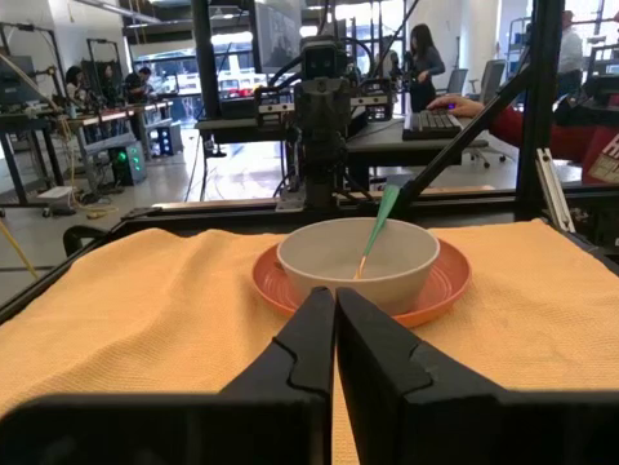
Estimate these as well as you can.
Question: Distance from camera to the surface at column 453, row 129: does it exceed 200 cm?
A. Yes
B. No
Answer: B. No

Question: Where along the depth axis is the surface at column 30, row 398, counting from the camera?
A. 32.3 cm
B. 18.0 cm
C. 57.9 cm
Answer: A. 32.3 cm

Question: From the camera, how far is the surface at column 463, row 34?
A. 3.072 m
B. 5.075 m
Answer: B. 5.075 m

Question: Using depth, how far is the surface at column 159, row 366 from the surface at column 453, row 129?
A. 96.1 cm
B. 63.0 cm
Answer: A. 96.1 cm

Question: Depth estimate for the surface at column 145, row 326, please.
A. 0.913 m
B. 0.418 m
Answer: B. 0.418 m

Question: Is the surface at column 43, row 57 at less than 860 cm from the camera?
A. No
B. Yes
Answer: B. Yes

